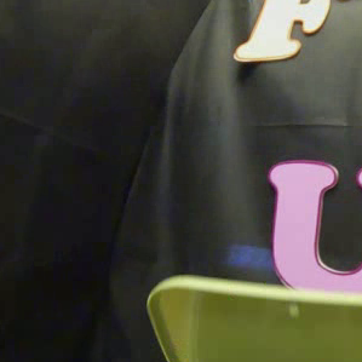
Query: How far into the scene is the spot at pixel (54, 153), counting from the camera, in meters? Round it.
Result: The spot at pixel (54, 153) sits about 0.71 meters away.
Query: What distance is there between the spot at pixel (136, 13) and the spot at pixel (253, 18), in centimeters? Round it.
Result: That's roughly 31 centimeters.
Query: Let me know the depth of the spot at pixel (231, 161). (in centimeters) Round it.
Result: Its depth is about 81 centimeters.
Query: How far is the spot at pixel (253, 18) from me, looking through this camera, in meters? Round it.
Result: Depth: 0.91 meters.
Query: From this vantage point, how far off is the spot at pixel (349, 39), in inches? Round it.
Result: About 29 inches.
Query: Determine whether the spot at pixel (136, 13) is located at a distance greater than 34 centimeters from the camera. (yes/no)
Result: Yes
